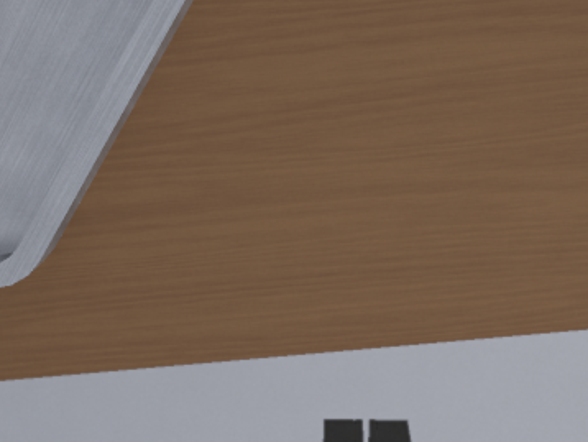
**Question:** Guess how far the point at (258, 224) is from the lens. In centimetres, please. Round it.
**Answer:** The camera is 28 centimetres from the point at (258, 224).

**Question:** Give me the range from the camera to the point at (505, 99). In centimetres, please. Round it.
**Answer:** Maybe 26 centimetres.

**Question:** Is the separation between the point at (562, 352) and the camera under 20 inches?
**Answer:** no

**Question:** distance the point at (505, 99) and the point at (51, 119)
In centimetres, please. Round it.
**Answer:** approx 14 centimetres

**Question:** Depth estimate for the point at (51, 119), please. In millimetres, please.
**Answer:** That's 268 millimetres.

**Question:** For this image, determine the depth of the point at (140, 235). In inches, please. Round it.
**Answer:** The point at (140, 235) sits about 11 inches away.

